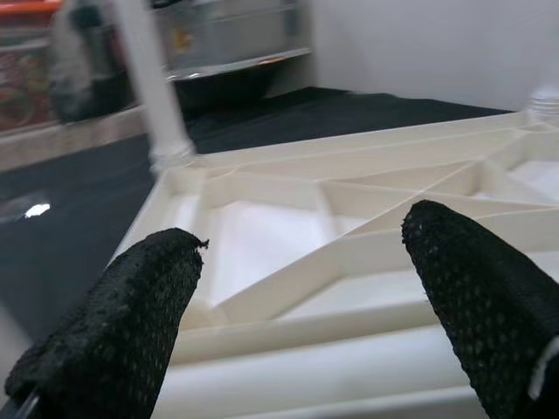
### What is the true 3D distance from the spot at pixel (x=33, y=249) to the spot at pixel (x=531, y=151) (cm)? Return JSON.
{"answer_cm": 50.4}

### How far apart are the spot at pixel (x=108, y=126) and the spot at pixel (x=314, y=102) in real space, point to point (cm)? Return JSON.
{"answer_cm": 56.4}

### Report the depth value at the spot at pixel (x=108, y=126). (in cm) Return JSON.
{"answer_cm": 95.1}

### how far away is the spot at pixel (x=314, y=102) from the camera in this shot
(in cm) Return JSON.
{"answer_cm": 74.4}

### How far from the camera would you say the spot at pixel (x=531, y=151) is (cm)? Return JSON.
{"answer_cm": 35.7}

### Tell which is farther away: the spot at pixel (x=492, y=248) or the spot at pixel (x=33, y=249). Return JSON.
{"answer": "spot at pixel (x=33, y=249)"}

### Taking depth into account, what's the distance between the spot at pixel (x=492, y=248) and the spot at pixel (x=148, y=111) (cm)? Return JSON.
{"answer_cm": 34.3}

